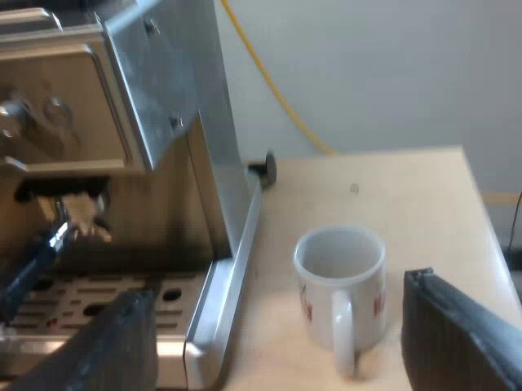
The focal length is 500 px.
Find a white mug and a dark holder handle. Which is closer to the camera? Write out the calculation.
White mug: at (338, 269), depth ≈ 50.2 cm
Dark holder handle: at (28, 277), depth ≈ 38.0 cm
Comparison: 38.0 < 50.2
Answer: dark holder handle
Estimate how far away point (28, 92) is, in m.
0.322
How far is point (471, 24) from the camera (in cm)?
107.9
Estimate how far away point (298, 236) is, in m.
0.630
